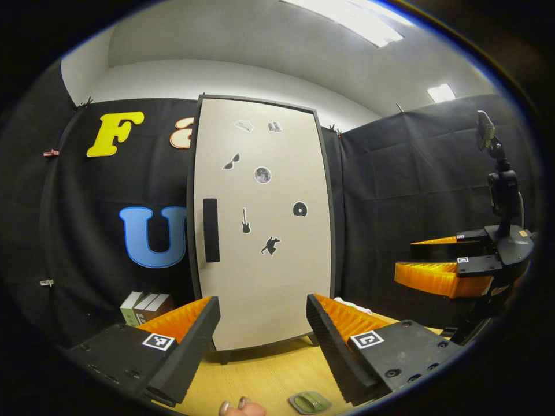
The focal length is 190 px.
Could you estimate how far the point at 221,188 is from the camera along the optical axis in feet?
1.394

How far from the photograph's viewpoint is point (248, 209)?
0.453m

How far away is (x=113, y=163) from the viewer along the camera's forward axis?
60.9 cm

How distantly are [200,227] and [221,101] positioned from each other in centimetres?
40.9

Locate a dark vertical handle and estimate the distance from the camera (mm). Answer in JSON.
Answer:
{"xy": [211, 230], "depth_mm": 383}

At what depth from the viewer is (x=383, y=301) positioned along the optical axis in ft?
2.785

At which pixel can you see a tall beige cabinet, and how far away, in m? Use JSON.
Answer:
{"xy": [262, 231], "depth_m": 0.459}

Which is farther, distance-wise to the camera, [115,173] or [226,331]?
[115,173]

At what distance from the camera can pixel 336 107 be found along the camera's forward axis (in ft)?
4.938

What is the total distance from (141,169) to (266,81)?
46.86 inches

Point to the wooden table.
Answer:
(267, 375)

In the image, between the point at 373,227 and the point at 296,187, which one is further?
the point at 373,227

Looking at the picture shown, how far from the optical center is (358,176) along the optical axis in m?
1.184

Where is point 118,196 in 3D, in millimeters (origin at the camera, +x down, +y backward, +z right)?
(-63, -622, -728)

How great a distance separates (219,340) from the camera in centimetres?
35.0

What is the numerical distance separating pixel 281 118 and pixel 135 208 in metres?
0.753

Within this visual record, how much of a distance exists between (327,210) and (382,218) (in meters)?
0.673

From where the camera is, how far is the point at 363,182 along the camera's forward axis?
1.155m

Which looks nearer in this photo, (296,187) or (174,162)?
(296,187)

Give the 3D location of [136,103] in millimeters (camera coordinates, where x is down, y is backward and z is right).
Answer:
(-711, -675, -805)
